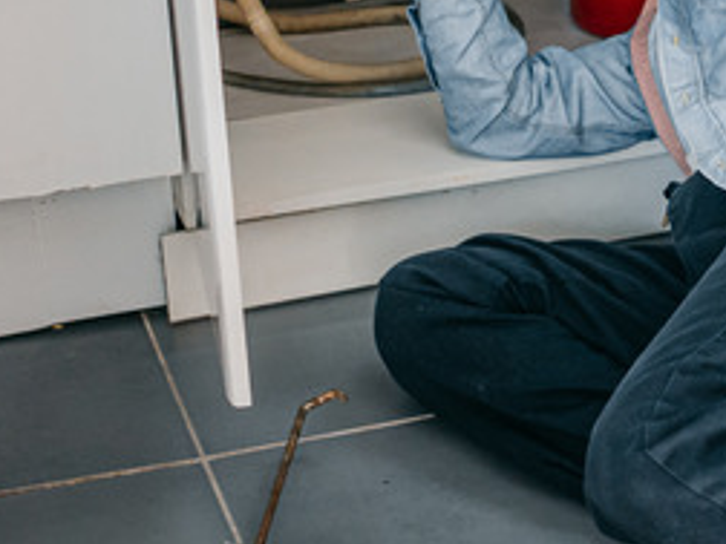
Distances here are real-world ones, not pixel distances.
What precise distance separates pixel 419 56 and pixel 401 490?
0.71 metres

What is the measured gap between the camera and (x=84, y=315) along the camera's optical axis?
93.9 inches

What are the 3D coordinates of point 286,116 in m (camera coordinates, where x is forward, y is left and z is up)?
(2.44, 0.09, 0.18)

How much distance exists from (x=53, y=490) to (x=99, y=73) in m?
0.43

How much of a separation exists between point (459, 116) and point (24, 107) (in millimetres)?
449

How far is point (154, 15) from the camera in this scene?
85.0 inches

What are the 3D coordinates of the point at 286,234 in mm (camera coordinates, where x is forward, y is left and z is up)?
(2353, 84, 42)

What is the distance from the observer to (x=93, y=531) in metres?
2.01

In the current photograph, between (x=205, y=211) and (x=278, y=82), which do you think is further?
(x=278, y=82)

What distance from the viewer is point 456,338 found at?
2039 mm

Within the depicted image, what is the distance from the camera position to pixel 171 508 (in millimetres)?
2030

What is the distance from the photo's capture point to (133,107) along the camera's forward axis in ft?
7.21

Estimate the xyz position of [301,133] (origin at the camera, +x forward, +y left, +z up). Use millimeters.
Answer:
(2394, 69, 157)

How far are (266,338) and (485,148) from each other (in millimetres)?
319

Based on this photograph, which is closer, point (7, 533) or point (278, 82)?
point (7, 533)

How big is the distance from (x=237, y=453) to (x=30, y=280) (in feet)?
1.24

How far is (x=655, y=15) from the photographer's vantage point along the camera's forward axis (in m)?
2.14

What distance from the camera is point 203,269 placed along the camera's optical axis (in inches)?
91.9

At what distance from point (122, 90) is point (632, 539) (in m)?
0.77

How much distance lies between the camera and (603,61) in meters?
2.26
